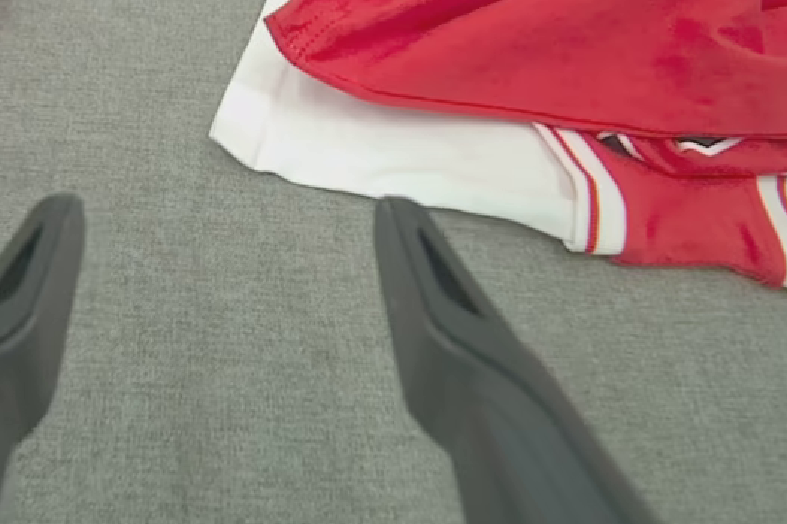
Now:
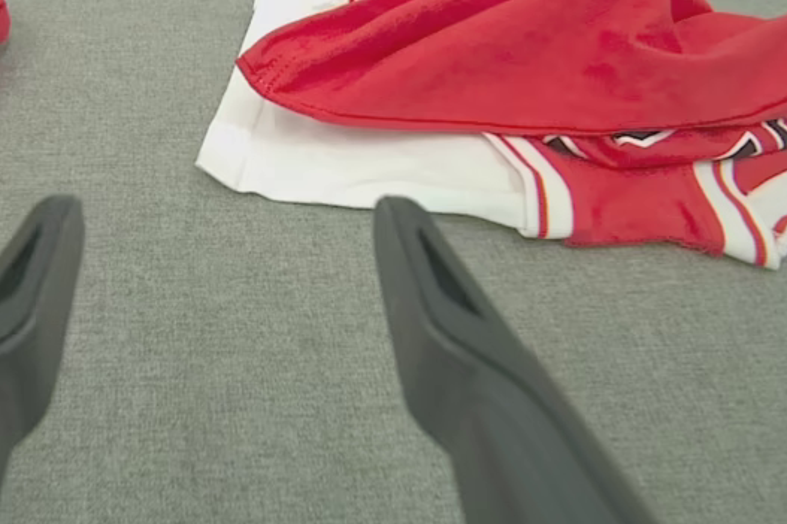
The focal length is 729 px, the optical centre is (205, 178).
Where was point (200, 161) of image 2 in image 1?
[214, 131]
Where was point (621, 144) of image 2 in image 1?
[684, 150]
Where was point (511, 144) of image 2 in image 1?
[564, 139]
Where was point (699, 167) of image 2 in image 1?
[763, 182]
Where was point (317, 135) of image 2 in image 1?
[348, 110]
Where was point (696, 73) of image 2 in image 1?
[778, 78]
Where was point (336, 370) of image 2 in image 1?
[350, 391]
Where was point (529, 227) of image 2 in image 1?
[576, 239]
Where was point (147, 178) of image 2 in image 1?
[153, 144]
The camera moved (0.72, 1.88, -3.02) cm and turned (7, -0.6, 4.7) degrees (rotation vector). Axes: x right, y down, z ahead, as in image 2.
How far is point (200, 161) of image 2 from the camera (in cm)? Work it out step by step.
Same point in image 1: (214, 131)
Lens distortion: small
Without the rotation = (214, 131) rotated by (-7, 0.6, -4.7) degrees = (221, 219)
Disparity in y = 219 − 161 = 58 px
Pixels from centre = 219 − 178 = 41 px
Depth = (focal length × move down − pixels from centre × move ahead) / disparity = (729 × 1.88 − 41 × (-3.02)) / 58 = (1370.52 − (-123.82)) / 58 = 1494.34 / 58 = 25.8 cm
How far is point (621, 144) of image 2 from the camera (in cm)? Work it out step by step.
Same point in image 1: (684, 150)
Lens distortion: small
Without the rotation = (684, 150) rotated by (-7, 0.6, -4.7) degrees = (694, 199)
Disparity in x = 694 − 621 = 73 px
Pixels from centre = 694 − 205 = 489 px
Depth = (focal length × move right − pixels from centre × move ahead) / disparity = (729 × 0.72 − 489 × (-3.02)) / 73 = (524.88 − (-1476.78)) / 73 = 2001.66 / 73 = 27.4 cm
